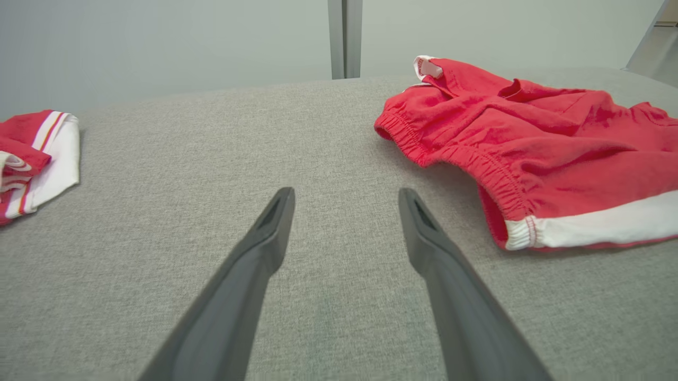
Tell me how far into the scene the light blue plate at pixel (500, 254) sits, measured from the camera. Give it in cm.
can't see any light blue plate

If you measured from the camera, would the surface at (129, 46) or the surface at (161, 122) be closer?
the surface at (161, 122)

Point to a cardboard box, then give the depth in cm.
no cardboard box visible

